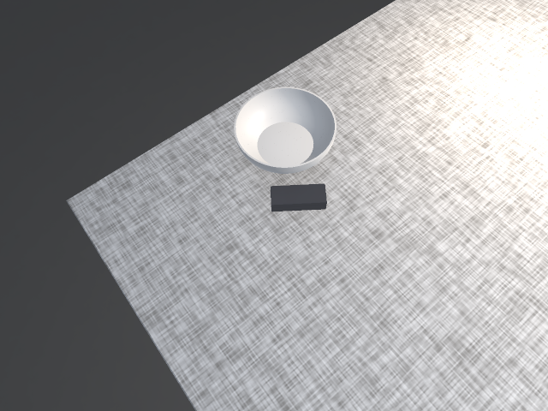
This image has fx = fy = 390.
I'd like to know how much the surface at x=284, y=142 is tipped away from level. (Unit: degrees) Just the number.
0
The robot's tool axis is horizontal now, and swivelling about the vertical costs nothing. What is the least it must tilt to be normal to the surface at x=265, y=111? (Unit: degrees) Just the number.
40
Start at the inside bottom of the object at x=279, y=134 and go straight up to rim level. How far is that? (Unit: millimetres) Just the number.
54
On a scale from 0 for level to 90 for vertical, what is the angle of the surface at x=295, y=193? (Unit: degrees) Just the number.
0
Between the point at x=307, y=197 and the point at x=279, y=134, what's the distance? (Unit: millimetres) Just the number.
156
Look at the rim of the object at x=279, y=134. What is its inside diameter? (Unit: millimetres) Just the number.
172
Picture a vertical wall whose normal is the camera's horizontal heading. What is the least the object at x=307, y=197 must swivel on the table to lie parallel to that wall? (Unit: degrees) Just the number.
2
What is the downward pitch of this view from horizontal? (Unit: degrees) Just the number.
62
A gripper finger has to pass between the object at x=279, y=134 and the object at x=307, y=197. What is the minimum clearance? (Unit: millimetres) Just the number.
20
